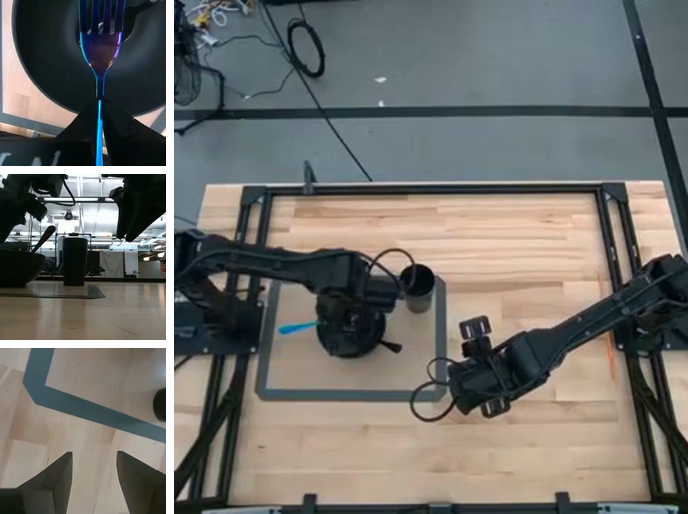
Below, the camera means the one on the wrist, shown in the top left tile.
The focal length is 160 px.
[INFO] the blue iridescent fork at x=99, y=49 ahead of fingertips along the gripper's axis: 0.006 m
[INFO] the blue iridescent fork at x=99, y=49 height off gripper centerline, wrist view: up: 0.039 m
